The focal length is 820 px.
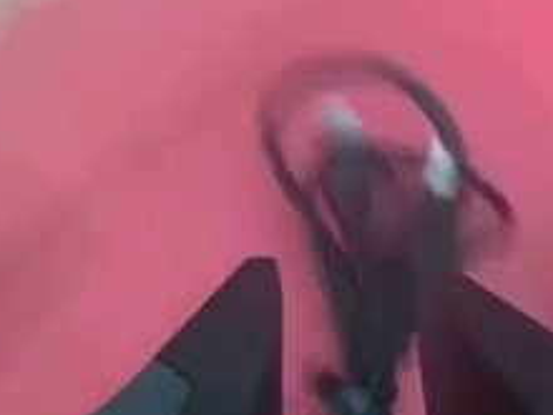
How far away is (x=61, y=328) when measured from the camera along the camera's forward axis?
0.609 feet

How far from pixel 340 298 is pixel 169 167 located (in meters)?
0.052

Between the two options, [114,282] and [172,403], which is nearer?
[172,403]

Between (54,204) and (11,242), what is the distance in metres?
0.013

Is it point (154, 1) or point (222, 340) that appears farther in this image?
point (154, 1)

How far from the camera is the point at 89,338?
18.5 centimetres

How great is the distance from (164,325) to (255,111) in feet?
0.185

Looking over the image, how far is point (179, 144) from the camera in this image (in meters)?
0.199

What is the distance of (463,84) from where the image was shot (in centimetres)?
20.8

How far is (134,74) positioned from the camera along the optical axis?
0.203 meters

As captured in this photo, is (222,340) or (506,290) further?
(506,290)

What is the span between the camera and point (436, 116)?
20.6 cm

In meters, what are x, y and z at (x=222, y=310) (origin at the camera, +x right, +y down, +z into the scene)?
(-0.006, 0.011, 0.087)

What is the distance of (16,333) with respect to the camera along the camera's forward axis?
7.27 inches

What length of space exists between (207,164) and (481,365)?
0.419 feet

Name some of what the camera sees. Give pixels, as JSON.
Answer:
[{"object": "black cord", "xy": [358, 207]}]

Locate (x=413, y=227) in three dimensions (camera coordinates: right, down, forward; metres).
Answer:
(0.031, 0.004, 0.187)

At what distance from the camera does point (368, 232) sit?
186 mm
